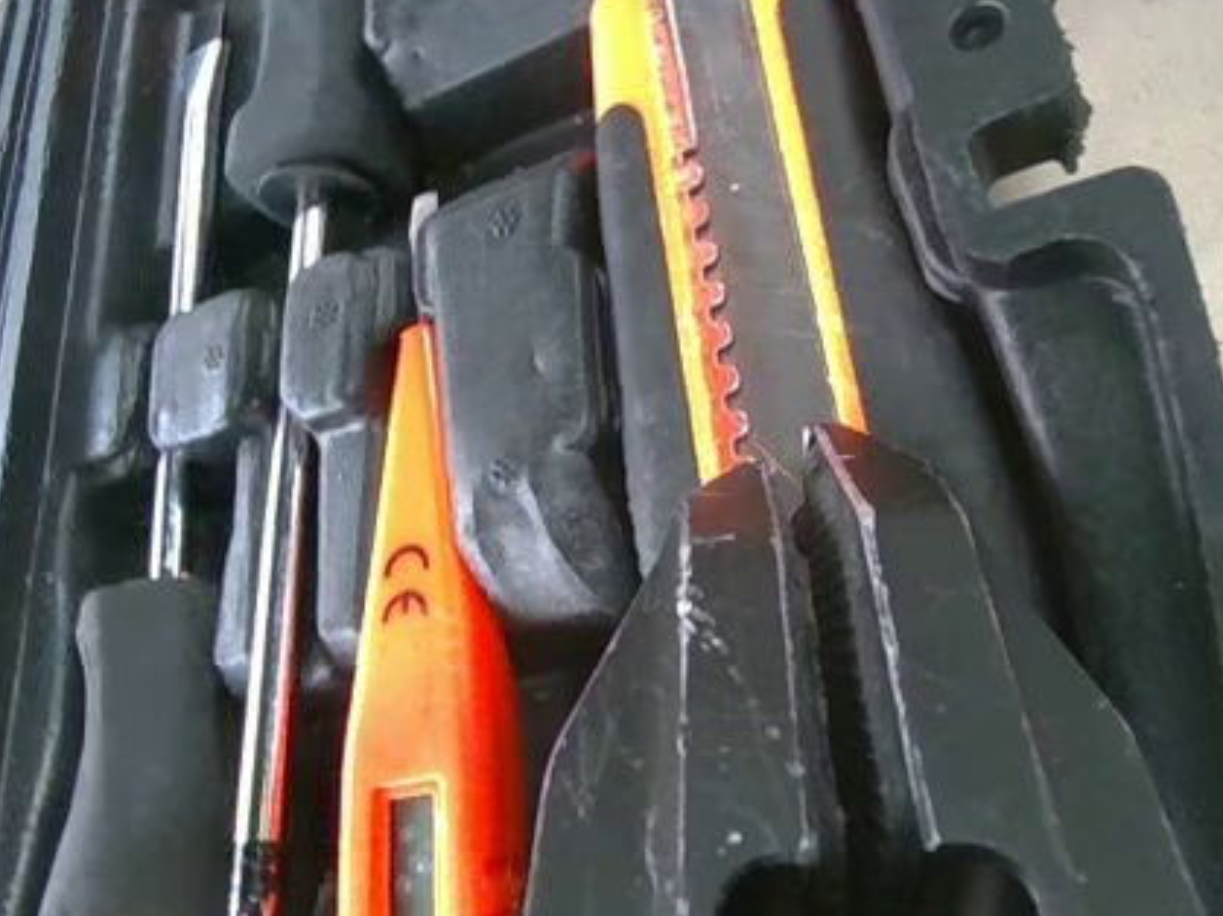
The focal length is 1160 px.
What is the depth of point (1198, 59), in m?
0.117
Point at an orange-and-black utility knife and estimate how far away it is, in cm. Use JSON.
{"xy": [722, 229], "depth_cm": 11.3}
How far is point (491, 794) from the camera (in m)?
0.109
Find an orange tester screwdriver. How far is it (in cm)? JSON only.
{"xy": [415, 692], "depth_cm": 11.3}
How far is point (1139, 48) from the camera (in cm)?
12.0
